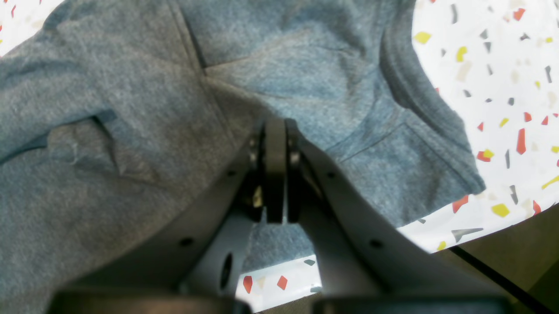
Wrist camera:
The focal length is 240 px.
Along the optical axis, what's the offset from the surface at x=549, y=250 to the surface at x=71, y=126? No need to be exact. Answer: -0.71 meters.
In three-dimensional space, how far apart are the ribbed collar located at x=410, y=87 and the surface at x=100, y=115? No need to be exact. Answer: 0.23 meters.
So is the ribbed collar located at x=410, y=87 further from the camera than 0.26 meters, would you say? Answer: No.
